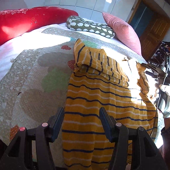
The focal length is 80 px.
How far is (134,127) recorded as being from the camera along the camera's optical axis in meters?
0.181

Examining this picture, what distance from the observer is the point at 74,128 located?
0.471 ft

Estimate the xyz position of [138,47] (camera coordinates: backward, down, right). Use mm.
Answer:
(-554, -344, 493)

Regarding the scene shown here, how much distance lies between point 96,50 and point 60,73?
0.703ft

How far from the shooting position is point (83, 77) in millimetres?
236

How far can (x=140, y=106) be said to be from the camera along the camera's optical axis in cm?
23.8

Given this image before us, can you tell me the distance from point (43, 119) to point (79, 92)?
0.352 ft

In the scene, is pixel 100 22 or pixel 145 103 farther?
pixel 100 22

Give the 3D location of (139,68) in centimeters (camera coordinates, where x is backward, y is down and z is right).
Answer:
(-30.2, -7.6, 24.9)

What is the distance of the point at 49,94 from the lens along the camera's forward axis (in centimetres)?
18.6

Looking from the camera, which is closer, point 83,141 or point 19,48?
point 83,141

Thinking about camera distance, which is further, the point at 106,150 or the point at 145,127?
the point at 145,127

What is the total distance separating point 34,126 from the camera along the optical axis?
4.97 inches

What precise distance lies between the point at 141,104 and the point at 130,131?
0.246 metres

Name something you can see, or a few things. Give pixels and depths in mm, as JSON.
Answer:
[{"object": "patchwork quilted bedspread", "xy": [30, 81], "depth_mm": 190}]

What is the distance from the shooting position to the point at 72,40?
0.386 meters

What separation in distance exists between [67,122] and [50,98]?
0.241 ft

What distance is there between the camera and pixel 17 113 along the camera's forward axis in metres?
0.124
